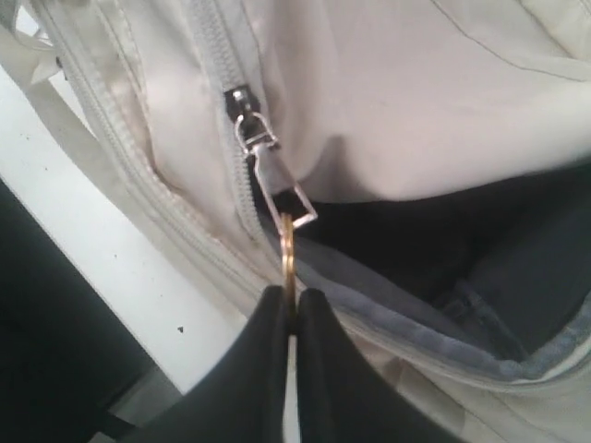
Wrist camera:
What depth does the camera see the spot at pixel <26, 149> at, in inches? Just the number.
12.0
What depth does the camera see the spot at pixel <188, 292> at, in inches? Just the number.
12.0
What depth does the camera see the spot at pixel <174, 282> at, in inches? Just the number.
12.0
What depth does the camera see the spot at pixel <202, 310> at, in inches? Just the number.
12.0
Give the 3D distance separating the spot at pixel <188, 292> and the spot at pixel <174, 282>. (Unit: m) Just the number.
0.012
